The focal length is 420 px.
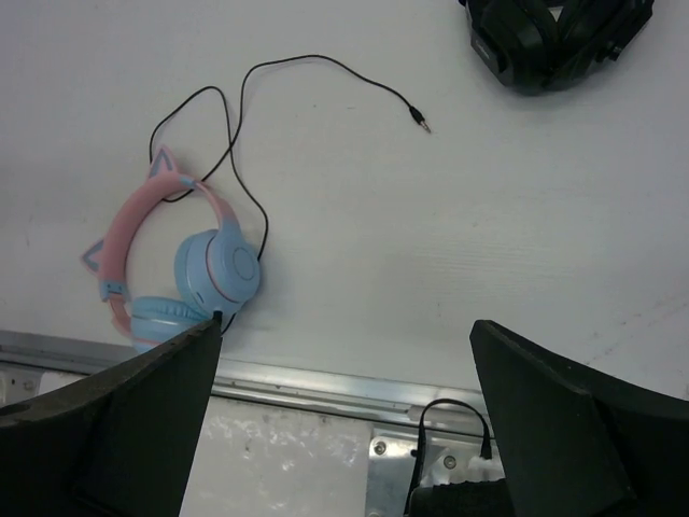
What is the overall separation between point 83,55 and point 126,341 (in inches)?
15.81

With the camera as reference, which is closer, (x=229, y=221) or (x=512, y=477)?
(x=512, y=477)

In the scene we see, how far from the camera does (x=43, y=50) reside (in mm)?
599

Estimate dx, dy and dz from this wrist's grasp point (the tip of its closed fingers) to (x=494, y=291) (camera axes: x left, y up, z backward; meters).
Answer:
(-0.130, -0.003, -0.226)

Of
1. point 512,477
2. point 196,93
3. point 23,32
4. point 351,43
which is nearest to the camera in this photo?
point 512,477

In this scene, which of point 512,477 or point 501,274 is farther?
point 501,274

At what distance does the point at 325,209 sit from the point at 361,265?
0.070 meters

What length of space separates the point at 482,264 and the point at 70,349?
0.481m

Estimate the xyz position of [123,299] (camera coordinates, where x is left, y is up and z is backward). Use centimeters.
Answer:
(26.2, -4.4, -48.5)

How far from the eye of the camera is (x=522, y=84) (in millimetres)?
358

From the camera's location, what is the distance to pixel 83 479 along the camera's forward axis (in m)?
0.073

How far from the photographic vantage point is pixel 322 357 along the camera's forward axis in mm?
411

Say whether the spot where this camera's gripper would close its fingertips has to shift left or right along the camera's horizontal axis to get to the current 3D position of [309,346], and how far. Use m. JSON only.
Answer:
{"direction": "left", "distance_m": 0.038}

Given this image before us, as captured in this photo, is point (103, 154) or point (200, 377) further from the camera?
point (103, 154)

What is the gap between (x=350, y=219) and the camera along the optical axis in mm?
425

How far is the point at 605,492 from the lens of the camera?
7.3cm

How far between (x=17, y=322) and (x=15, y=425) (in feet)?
1.983

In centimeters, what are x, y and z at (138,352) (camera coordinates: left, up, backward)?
(22.4, -9.7, -44.6)

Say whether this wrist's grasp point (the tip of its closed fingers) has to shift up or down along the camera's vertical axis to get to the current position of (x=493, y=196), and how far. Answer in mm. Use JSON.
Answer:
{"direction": "up", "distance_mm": 83}

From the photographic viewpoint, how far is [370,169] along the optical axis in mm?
426

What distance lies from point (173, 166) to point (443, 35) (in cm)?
31.5

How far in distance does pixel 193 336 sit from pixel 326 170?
1.103ft

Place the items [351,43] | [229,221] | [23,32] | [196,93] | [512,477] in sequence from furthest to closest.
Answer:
[23,32]
[196,93]
[351,43]
[229,221]
[512,477]

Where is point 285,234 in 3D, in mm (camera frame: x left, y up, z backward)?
(67, 28, -443)

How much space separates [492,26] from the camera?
0.353 meters

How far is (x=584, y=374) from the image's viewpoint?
0.300ft

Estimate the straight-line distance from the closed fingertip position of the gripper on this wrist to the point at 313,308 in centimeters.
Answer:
27.6
